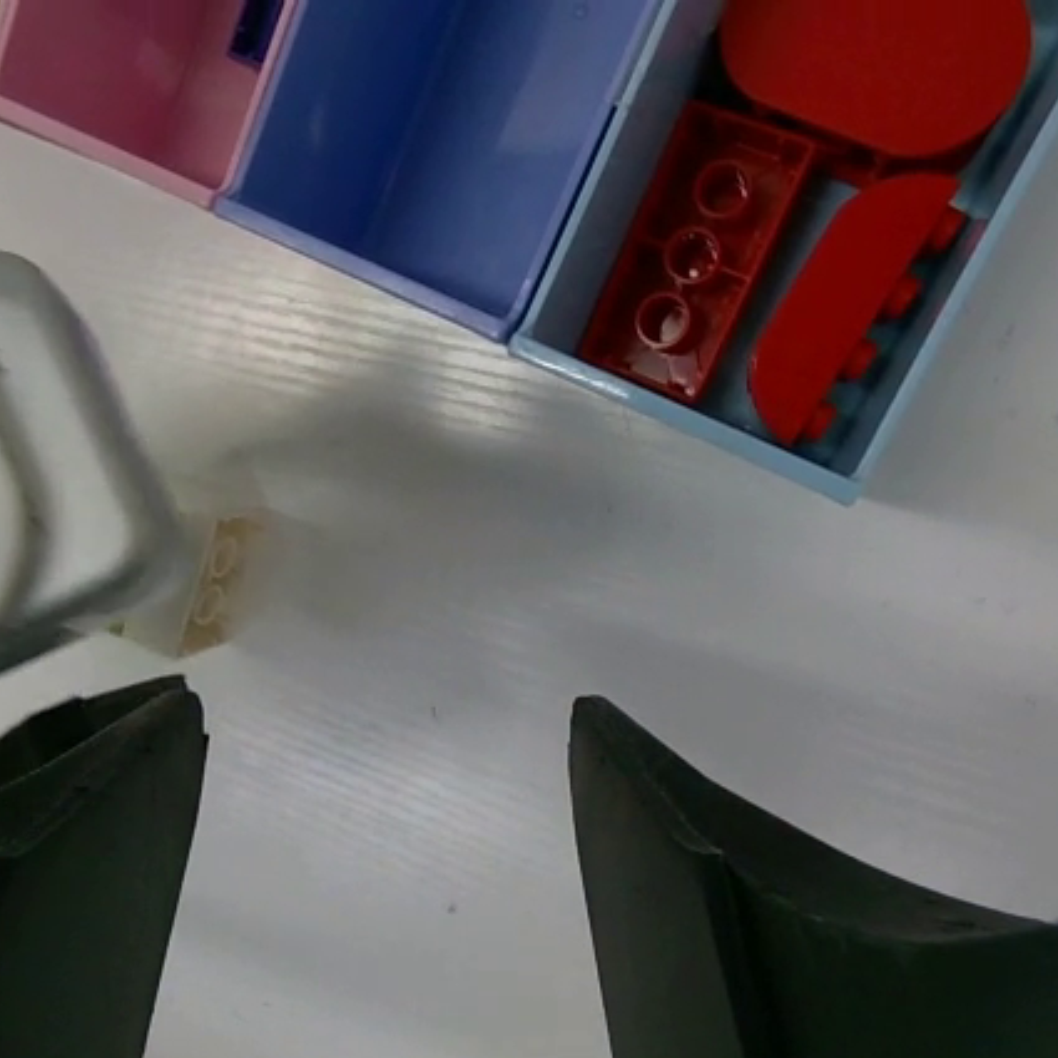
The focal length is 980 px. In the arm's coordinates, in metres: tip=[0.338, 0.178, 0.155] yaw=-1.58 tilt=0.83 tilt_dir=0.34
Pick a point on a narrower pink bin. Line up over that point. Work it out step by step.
Narrower pink bin: at (135, 85)
Going straight down, the gripper lands at: (572, 611)
Gap right in the picture ≈ -0.120 m
Gap up in the picture ≈ 0.148 m
Picture right, in the arm's axes = (cos(yaw), sin(yaw)) = (cos(-1.58), sin(-1.58)) = (-0.009, -1.000)
Picture up, in the arm's axes = (-sin(yaw), cos(yaw)) = (1.000, -0.009)
Move = gap right × picture right + gap up × picture up = -0.120 × (-0.009, -1.000) + 0.148 × (1.000, -0.009) = (0.149, 0.119) m
New position = tip + move = (0.338, 0.178) + (0.149, 0.119) = (0.487, 0.297) m
Length of the move = √(0.149² + 0.119²) = 0.191 m
Lined up before the move (within 0.02 m)? 0.191 ≥ 0.02, so no
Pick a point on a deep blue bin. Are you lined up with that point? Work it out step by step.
Deep blue bin: at (429, 130)
Going straight down, the gripper lands at: (572, 611)
Gap right in the picture ≈ -0.040 m
Gap up in the picture ≈ 0.134 m
Picture right, in the arm's axes = (cos(yaw), sin(yaw)) = (cos(-1.58), sin(-1.58)) = (-0.009, -1.000)
Picture up, in the arm's axes = (-sin(yaw), cos(yaw)) = (1.000, -0.009)
Move = gap right × picture right + gap up × picture up = -0.040 × (-0.009, -1.000) + 0.134 × (1.000, -0.009) = (0.134, 0.039) m
New position = tip + move = (0.338, 0.178) + (0.134, 0.039) = (0.472, 0.217) m
Length of the move = √(0.134² + 0.039²) = 0.140 m
Lined up (within 0.02 m)? 0.140 ≥ 0.02, so no
